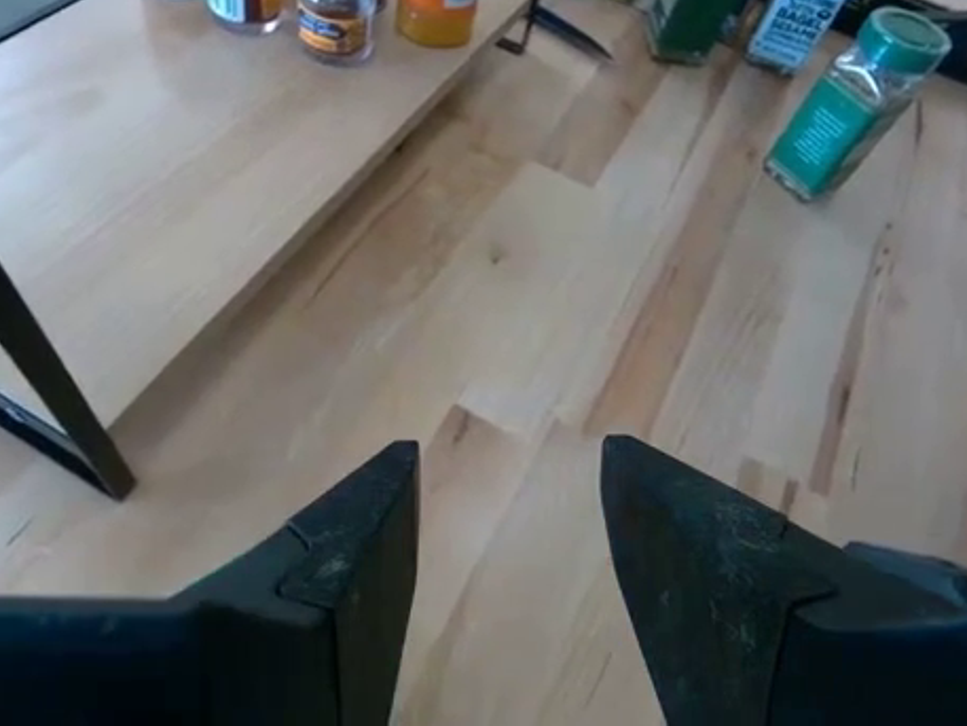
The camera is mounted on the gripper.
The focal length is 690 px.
How wide do my fingers need to spread to hold the green-lidded jar seen at (866, 89)?
4.8 centimetres.

From the camera, how far is the green-lidded jar seen at (866, 89)?
38.6 centimetres.

Could you estimate how far the lid seen at (904, 41) is from the camera?
36.4 centimetres.

